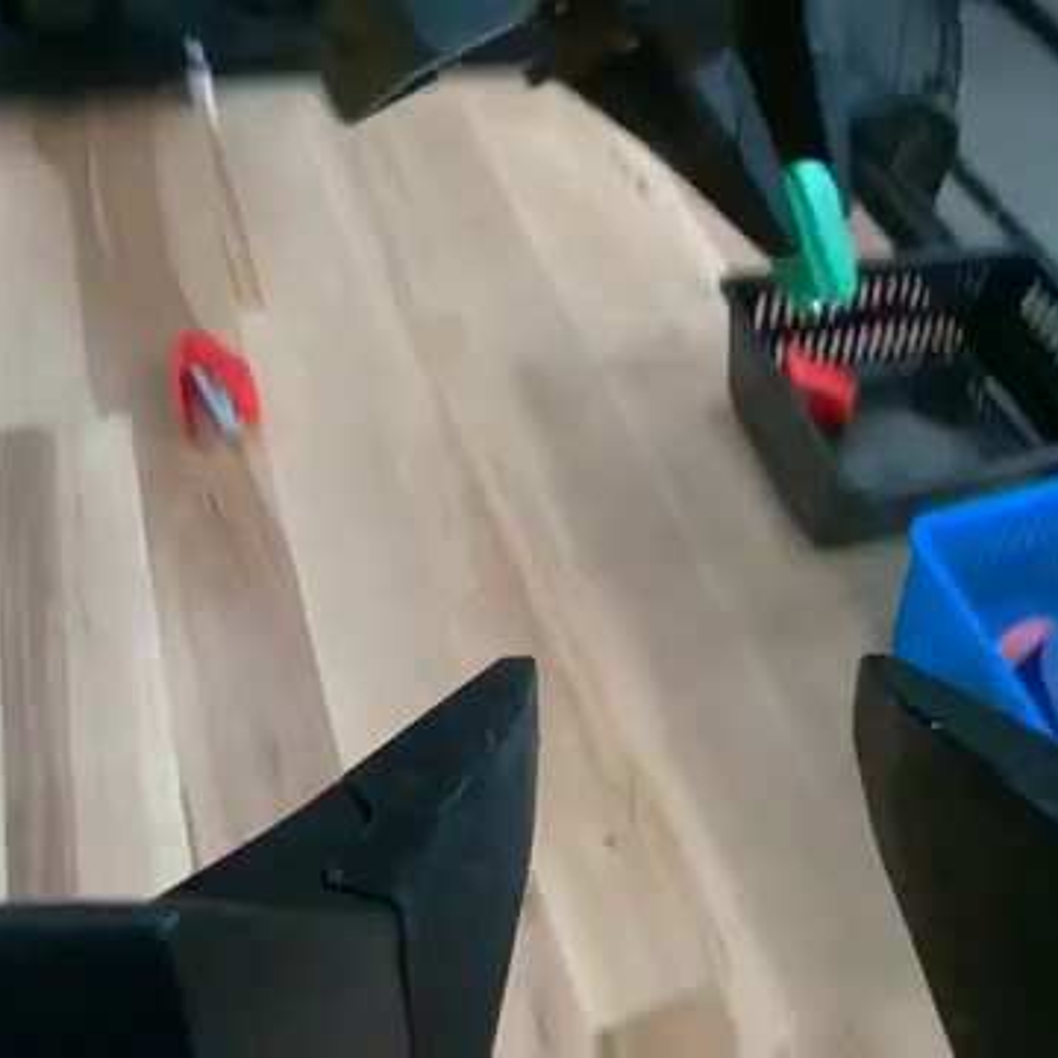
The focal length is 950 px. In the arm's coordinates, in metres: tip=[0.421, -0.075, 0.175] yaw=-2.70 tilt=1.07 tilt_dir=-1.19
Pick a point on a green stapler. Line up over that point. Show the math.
Green stapler: pixel (818, 227)
Going straight down, the gripper lands at: (579, 1053)
Error right in the picture ≈ 0.044 m
Error up in the picture ≈ 0.163 m
Picture right, in the arm's axes = (cos(yaw), sin(yaw)) = (cos(-2.70), sin(-2.70)) = (-0.904, -0.427)
Picture up, in the arm's axes = (-sin(yaw), cos(yaw)) = (0.427, -0.904)
Move = error right × picture right + error up × picture up = 0.044 × (-0.904, -0.427) + 0.163 × (0.427, -0.904) = (0.030, -0.166) m
Goal = tip + move = (0.421, -0.075) + (0.030, -0.166) = (0.451, -0.241) m
Distance to move = √(0.030² + (-0.166)²) = 0.169 m
Already lined up (within 0.02 m)? 0.169 ≥ 0.02, so no
